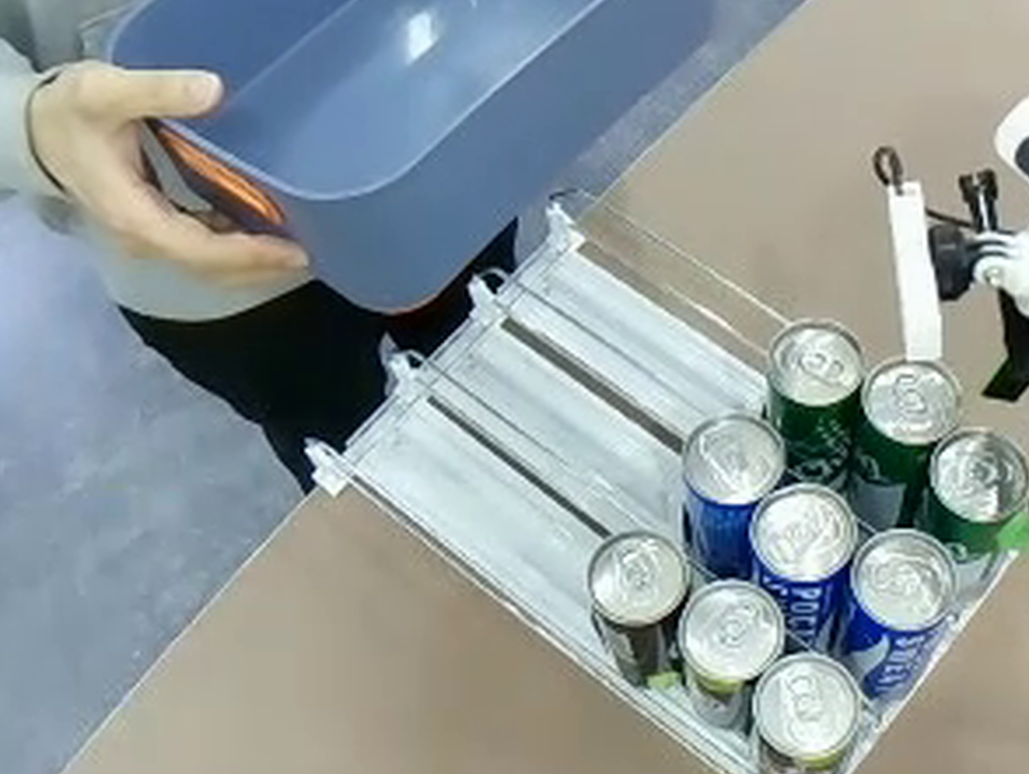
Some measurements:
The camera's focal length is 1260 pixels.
Operator: Hooking the blue can at 904,576 and towing it rightward across the picture would take it which way, away from the centre or toward the centre?
Robot: away from the centre
Operator: If you rotated this photo by 180 degrees, would the green can at 817,365 be the higher of the two, compared with the blue can at 904,576?
Robot: no
